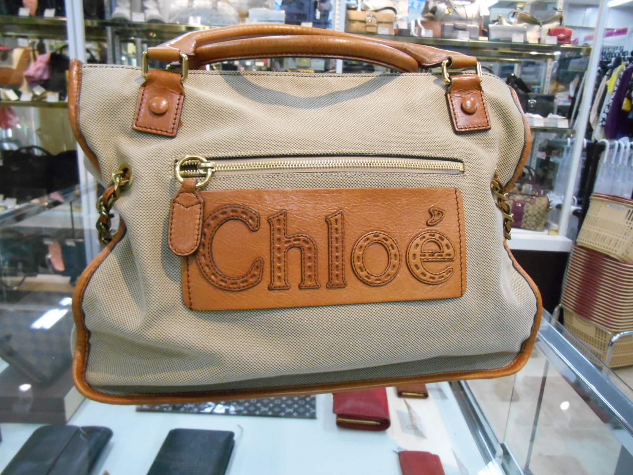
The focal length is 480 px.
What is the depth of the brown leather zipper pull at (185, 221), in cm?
37.1
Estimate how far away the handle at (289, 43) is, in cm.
44.0
